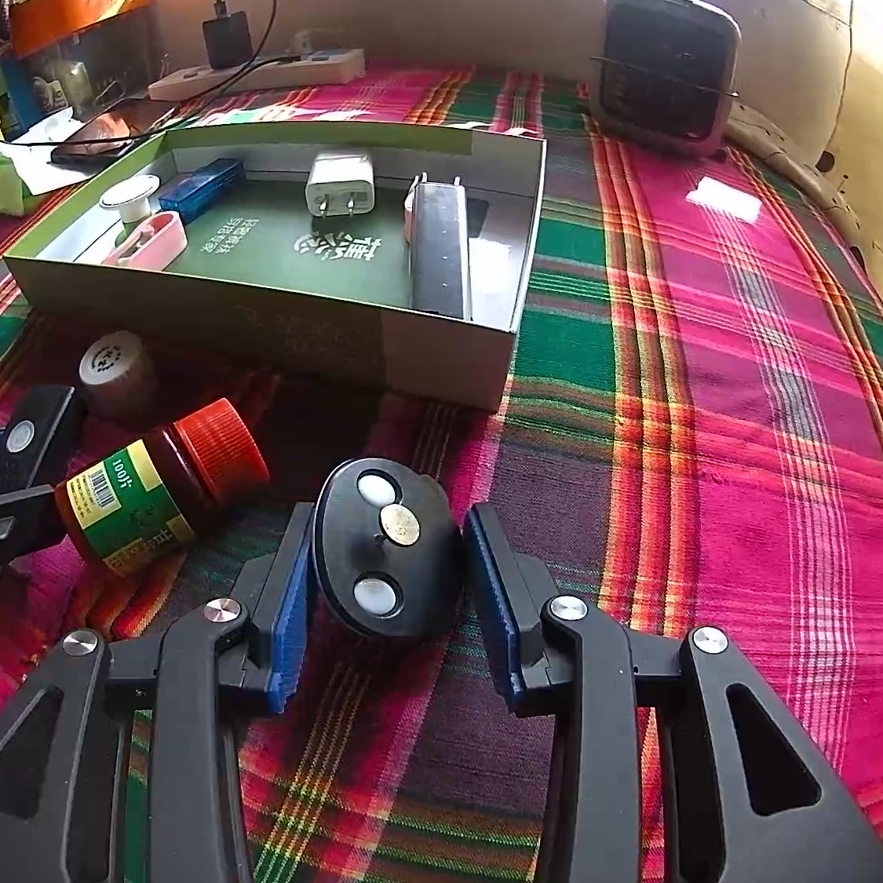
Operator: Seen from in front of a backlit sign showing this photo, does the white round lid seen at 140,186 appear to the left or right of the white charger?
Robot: Left
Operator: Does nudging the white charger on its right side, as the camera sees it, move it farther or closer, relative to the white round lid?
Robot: Closer
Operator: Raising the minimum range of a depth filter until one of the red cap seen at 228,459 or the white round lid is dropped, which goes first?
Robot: The red cap
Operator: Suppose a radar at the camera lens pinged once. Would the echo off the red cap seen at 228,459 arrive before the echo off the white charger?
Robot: Yes
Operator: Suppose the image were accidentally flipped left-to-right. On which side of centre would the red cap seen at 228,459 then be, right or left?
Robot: Right
